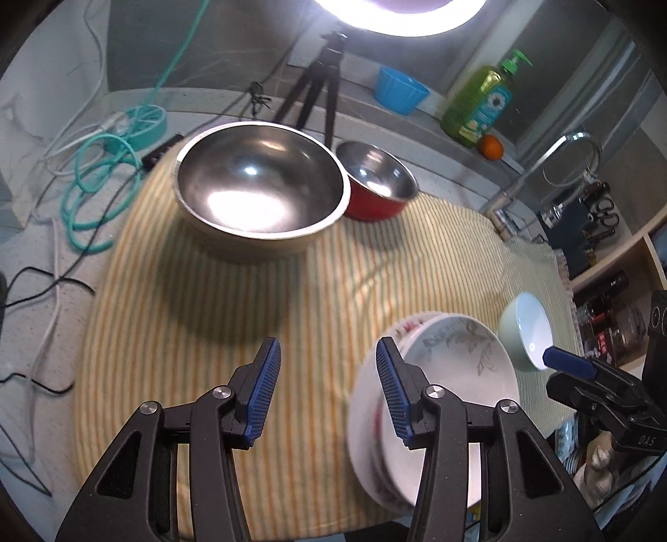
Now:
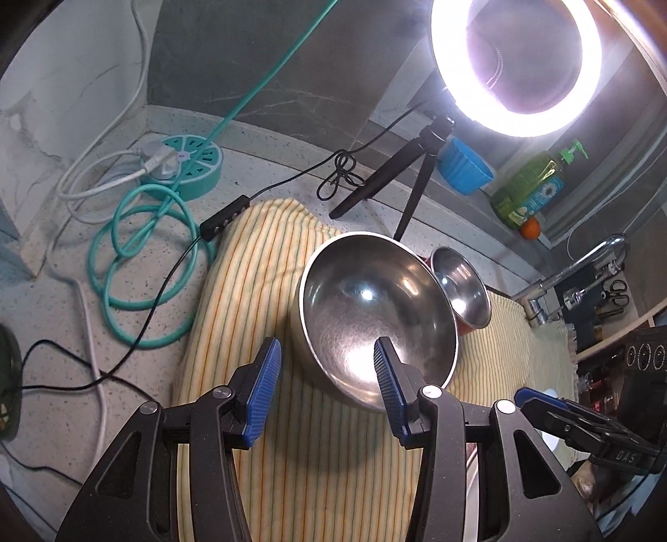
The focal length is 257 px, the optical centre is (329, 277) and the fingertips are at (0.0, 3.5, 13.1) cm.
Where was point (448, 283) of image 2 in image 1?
[366, 173]
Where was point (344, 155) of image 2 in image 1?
[256, 86]
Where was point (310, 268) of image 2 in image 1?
[184, 158]
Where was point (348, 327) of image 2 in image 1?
[234, 195]
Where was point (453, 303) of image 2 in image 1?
[368, 184]
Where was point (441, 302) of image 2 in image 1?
[328, 165]
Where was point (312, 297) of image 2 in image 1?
[194, 181]
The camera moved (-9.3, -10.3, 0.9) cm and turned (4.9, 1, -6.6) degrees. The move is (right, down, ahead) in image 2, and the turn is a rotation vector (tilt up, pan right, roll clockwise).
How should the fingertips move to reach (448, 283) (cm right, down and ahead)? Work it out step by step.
Same point in image 1: (366, 173)
Lens distortion: too large to triangulate
Depth by eye ≈ 30.7 cm
Right of the camera ≈ 15.5 cm
Down from the camera ≈ 0.8 cm
Offset = (right, down, depth) − fingertips = (15.5, 0.8, 30.7) − (0.0, 3.5, 13.1) = (15.5, -2.7, 17.6) cm
Would closing now pinch that exact spot? no
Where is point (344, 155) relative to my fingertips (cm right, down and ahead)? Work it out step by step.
Same point in image 1: (256, 86)
Lens distortion: too large to triangulate
Depth by eye ≈ 27.7 cm
Right of the camera ≈ 1.8 cm
Down from the camera ≈ -14.3 cm
Offset = (right, down, depth) − fingertips = (1.8, -14.3, 27.7) − (0.0, 3.5, 13.1) = (1.8, -17.8, 14.6) cm
Would closing now pinch that exact spot? no
